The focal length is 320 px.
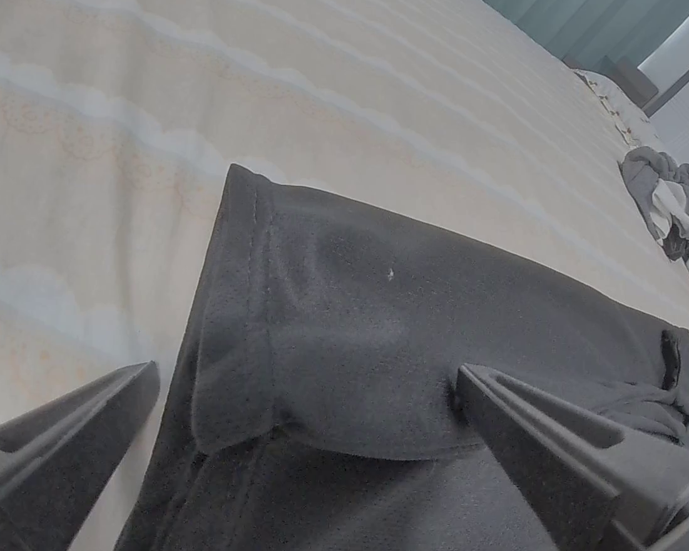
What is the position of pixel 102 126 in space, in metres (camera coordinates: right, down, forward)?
(-0.093, -0.055, 0.096)

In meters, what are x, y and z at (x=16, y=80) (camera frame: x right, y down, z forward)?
(-0.138, -0.077, 0.079)

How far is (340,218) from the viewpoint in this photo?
4.36 inches

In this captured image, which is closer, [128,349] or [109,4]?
[128,349]

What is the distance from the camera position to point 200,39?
13.7 centimetres

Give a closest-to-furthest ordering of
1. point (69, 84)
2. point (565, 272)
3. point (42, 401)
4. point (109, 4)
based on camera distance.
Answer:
point (42, 401) → point (69, 84) → point (109, 4) → point (565, 272)

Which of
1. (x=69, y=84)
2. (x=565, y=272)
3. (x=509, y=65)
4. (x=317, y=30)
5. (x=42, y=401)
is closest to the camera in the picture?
(x=42, y=401)

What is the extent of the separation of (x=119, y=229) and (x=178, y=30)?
129 millimetres

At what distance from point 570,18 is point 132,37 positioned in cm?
189.0

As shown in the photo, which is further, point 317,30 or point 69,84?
point 317,30

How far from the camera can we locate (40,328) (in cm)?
6.9

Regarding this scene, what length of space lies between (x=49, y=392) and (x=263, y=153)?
4.57 inches

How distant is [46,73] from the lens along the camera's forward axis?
8.7cm

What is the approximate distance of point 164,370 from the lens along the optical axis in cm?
8.5

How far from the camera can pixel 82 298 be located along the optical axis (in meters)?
0.078

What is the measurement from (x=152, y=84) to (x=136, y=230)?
76 mm

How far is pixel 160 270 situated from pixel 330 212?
5.9 centimetres

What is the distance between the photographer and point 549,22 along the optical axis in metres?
1.133

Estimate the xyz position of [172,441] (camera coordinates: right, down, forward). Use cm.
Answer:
(-4.4, 4.6, 7.7)

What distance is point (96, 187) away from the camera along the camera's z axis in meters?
0.089

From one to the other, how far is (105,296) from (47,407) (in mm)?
37

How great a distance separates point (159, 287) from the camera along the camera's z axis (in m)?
0.091

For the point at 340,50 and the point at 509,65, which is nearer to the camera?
the point at 340,50
